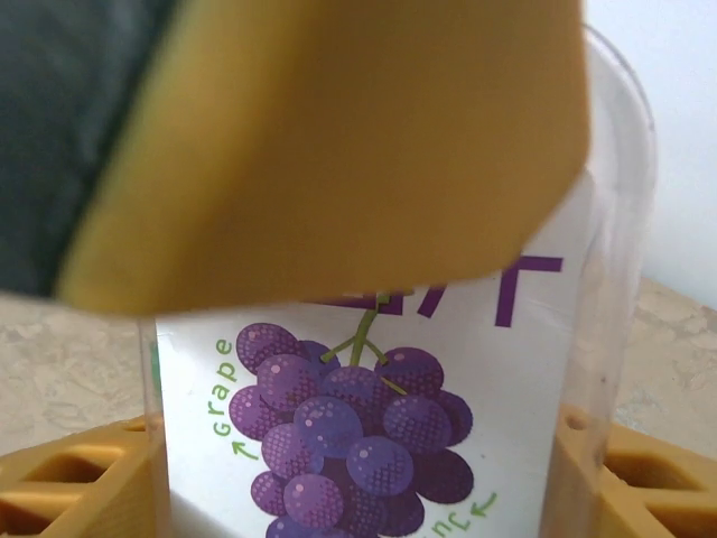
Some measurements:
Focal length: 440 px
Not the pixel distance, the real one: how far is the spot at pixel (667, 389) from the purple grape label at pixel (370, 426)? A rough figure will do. 51 centimetres
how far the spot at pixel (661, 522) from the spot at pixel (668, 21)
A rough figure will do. 55 centimetres
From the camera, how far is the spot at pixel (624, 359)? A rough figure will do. 47 centimetres
